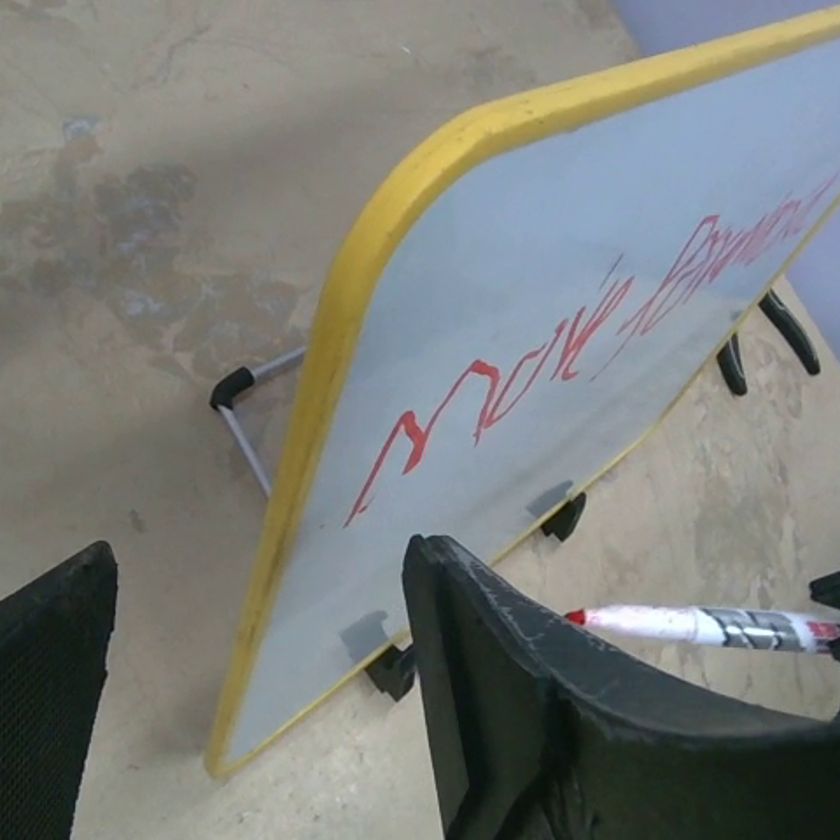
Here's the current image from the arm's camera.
Test item: indicate whether the board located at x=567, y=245 is located left or right of the gripper. Use a full sentence.
Answer: The side of the gripper that the board is on is the right.
Operator question: is the marker to the gripper's left in this view?
Answer: no
